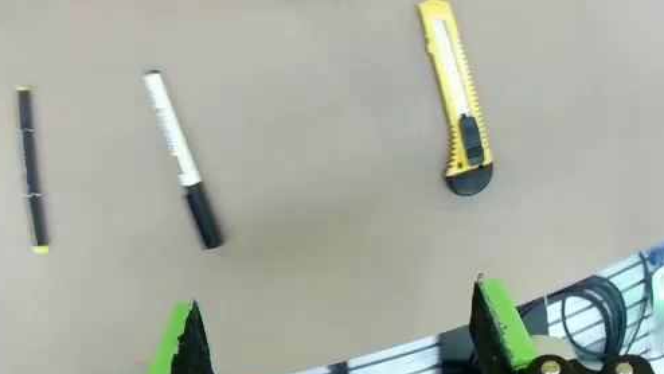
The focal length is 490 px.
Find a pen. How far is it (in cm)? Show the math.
Pixel: (191, 182)
Opposite edges: (151, 72), (214, 246)
Apparent size = √((214 − 151)² + (246 − 72)²) = 185 px
Real size ≈ 13.6 cm
Depth = focal length × real size / apparent size = 490 × 13.6 / 185 = 36.0 cm
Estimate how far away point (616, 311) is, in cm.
51.3
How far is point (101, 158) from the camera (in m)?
0.350
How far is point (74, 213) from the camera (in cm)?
35.4
